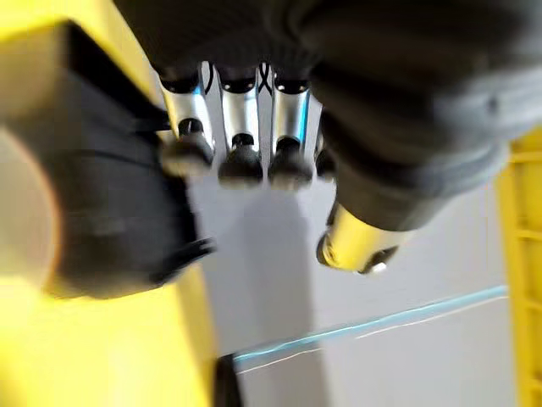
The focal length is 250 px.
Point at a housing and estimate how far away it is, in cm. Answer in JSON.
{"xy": [102, 195], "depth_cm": 12.4}
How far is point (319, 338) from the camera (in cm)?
74.8
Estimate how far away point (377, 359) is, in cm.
80.3
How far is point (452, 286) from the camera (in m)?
0.848
